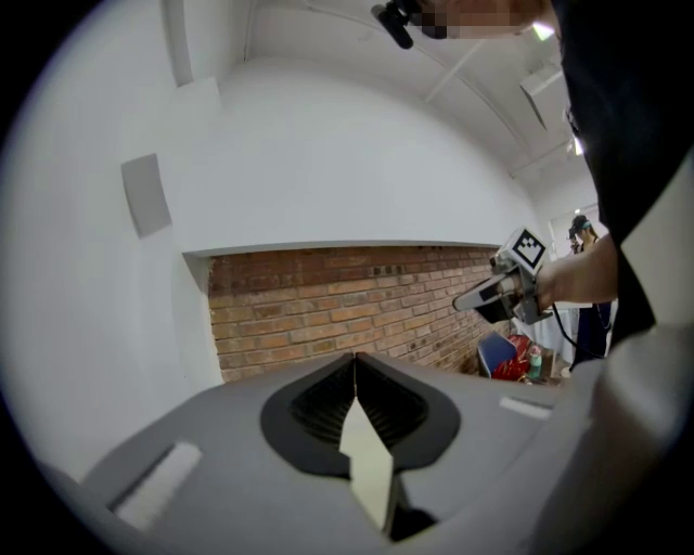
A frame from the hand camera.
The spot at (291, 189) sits 20.7 in from the camera.
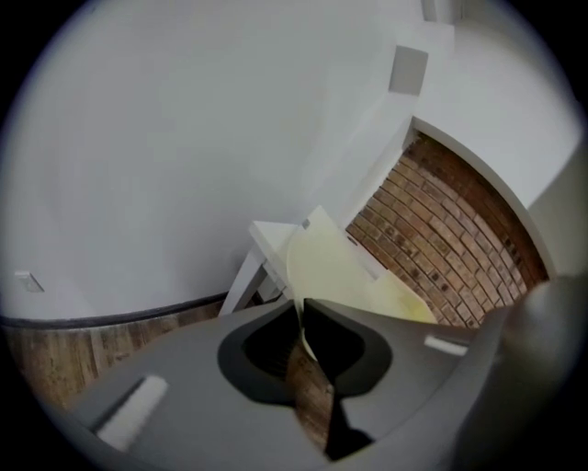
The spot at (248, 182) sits 15.5 in from the camera.
